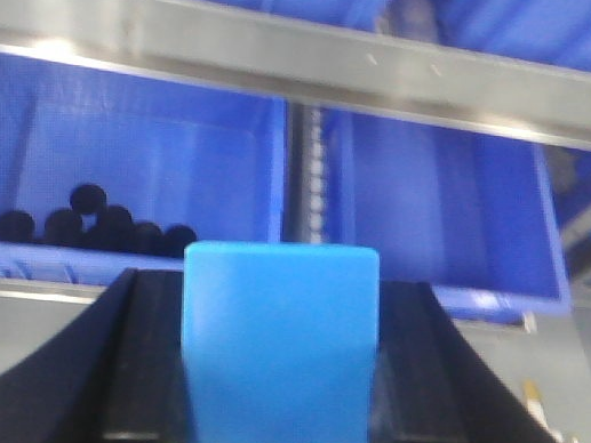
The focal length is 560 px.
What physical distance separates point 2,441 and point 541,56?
0.555 metres

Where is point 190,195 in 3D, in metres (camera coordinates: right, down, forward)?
(-0.180, -0.044, 0.953)

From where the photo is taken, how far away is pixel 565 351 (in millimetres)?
1152

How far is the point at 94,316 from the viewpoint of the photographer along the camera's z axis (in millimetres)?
93

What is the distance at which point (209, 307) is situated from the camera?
9.7 centimetres

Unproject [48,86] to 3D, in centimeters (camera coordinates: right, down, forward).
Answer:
(-39.9, -21.9, 88.7)

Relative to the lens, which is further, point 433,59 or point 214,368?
point 433,59

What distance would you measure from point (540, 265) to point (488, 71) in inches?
19.78

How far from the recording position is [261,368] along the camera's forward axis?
102 mm

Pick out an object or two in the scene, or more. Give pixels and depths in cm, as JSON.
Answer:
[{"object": "blue block", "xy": [280, 347], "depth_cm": 10.2}]

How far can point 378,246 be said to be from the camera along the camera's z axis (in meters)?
0.999

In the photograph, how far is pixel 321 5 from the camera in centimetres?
44.8

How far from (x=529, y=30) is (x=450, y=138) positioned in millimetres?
601

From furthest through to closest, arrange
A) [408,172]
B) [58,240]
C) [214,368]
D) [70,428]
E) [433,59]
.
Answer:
[408,172] > [58,240] > [433,59] > [214,368] > [70,428]

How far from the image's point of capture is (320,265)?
0.098 m

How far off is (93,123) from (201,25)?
56.4 centimetres

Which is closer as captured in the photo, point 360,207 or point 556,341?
point 360,207

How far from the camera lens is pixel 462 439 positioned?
0.076 metres
